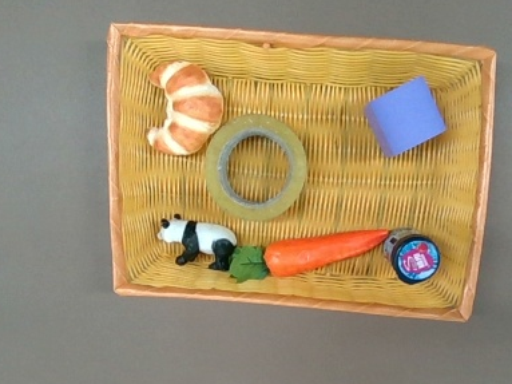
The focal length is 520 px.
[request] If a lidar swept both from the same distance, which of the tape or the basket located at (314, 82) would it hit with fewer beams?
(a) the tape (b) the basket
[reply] a
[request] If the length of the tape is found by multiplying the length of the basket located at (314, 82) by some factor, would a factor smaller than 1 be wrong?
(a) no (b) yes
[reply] a
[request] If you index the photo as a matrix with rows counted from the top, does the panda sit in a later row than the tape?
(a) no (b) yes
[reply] b
